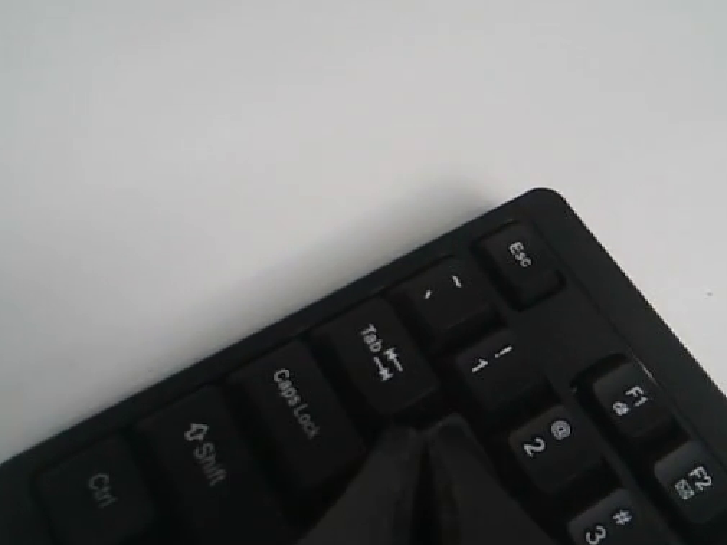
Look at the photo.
### aligned with the keyboard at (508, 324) within 0.01 m? Format: JSON
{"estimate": false}

### How much more must the gripper move forward for its fingers to be level with the keyboard? I need it in m. Format: JSON
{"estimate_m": 0.038}

